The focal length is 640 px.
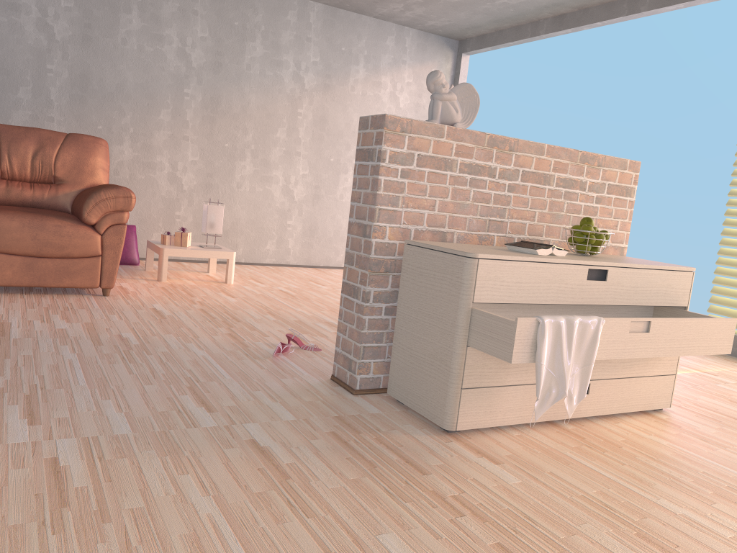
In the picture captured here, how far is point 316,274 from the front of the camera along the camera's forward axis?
5813mm

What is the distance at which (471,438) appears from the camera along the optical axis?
6.96 feet

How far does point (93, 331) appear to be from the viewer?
295 centimetres

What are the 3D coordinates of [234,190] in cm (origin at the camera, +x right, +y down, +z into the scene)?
(-122, -78, 580)

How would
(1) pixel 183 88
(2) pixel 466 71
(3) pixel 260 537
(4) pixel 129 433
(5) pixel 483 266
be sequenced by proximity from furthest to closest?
(2) pixel 466 71 → (1) pixel 183 88 → (5) pixel 483 266 → (4) pixel 129 433 → (3) pixel 260 537

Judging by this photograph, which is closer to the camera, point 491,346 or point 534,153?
point 491,346

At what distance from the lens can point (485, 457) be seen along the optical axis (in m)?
1.97

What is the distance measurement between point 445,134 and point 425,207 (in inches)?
11.5

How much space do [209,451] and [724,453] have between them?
176 cm

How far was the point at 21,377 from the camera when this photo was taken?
2.22 m

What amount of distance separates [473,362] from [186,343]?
4.69 ft

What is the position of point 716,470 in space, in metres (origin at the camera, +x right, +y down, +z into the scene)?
(1.13, 0.63, 2.07)

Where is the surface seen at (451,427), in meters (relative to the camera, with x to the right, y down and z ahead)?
(0.28, 0.50, 2.11)

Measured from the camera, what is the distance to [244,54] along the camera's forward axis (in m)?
5.65

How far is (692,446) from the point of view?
2.28m

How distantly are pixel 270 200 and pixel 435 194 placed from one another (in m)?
3.72

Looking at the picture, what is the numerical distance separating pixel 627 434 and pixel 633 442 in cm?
8

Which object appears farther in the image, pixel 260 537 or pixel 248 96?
pixel 248 96

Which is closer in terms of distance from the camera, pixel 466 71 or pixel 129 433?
pixel 129 433

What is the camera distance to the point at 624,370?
8.16 ft

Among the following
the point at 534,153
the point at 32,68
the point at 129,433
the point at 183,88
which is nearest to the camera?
the point at 129,433

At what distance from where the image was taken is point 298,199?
6118 millimetres

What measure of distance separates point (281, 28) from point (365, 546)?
5.28 metres
